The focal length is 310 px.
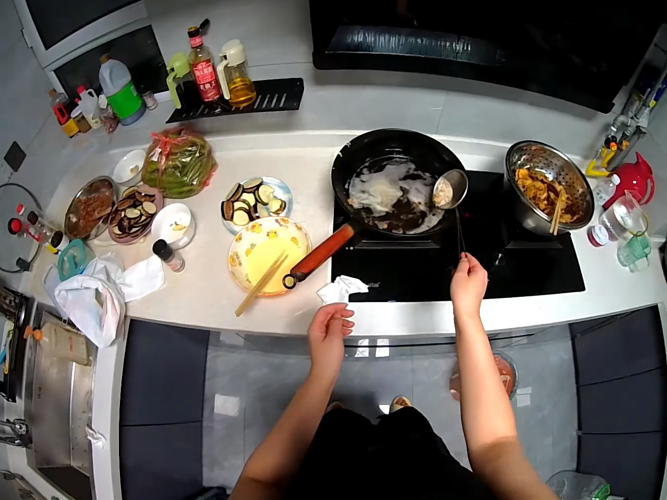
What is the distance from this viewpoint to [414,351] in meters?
1.397

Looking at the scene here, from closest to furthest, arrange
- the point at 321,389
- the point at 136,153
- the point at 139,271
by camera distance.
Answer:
the point at 321,389 → the point at 139,271 → the point at 136,153

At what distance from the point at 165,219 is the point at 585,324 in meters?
1.912

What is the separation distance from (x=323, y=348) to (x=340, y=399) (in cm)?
103.9

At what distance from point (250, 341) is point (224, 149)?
0.959 meters

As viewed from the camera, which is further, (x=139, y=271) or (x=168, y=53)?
(x=139, y=271)

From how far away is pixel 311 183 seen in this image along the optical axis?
2.935 ft

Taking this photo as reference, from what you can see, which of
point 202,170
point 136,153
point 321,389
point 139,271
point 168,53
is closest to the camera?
point 321,389

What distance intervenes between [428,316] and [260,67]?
0.791 m

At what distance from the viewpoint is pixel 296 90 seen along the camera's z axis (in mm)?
770

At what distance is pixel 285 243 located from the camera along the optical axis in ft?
2.549

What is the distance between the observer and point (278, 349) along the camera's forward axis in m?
1.476

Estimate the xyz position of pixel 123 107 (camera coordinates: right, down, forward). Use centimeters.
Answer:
(-79.5, -51.8, 85.5)

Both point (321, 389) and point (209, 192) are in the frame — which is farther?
point (209, 192)

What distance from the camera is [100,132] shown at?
89.4 cm

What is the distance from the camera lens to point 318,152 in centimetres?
94.8

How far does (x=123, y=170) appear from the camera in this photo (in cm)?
94.6

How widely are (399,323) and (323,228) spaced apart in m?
0.321

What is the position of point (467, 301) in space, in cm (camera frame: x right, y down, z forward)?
(20.8, 8.3, 44.1)

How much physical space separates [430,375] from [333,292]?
0.922 metres

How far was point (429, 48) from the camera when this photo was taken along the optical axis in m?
0.590

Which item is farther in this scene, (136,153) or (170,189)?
(136,153)

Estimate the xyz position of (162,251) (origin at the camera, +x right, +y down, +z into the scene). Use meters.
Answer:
(-0.440, 0.007, 0.703)
